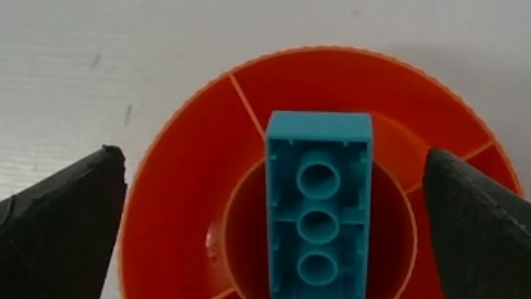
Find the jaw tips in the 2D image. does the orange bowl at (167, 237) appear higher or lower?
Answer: Lower.
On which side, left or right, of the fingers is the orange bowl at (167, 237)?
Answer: Left.
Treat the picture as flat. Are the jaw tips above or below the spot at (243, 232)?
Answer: Above.
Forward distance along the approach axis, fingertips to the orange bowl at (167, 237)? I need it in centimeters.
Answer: 2.6cm.
